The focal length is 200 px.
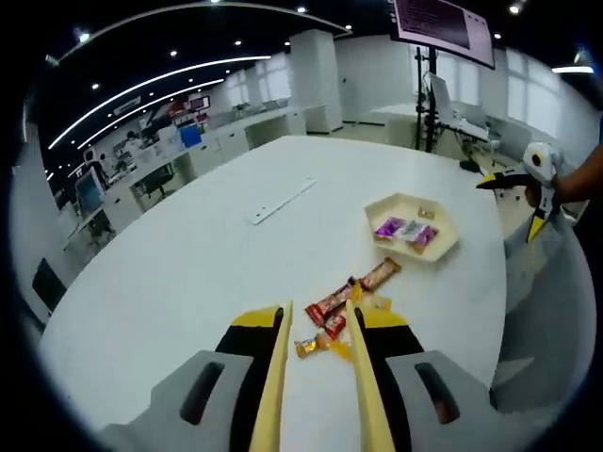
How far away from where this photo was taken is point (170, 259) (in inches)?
16.32

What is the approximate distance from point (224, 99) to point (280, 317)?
777.1cm

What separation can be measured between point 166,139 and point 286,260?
2259 millimetres

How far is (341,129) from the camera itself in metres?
4.464

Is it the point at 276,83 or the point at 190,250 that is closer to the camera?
the point at 190,250

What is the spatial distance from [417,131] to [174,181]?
3.679m

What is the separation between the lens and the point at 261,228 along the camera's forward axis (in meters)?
0.473

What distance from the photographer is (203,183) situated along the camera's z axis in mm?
798

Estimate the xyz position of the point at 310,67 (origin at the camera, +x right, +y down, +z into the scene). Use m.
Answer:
(-0.123, -3.425, 3.390)

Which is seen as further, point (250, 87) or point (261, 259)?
point (250, 87)

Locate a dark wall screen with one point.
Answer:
(444, 29)

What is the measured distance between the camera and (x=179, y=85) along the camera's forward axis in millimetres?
4007

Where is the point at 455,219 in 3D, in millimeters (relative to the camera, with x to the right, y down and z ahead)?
(345, -8, 405)

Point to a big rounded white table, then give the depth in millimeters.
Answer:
(188, 254), 423 millimeters

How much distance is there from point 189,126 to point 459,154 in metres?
3.432

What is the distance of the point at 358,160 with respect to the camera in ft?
2.436

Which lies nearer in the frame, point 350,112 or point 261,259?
point 261,259

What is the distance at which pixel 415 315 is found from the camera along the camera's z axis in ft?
0.829

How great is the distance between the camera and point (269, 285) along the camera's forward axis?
0.338m
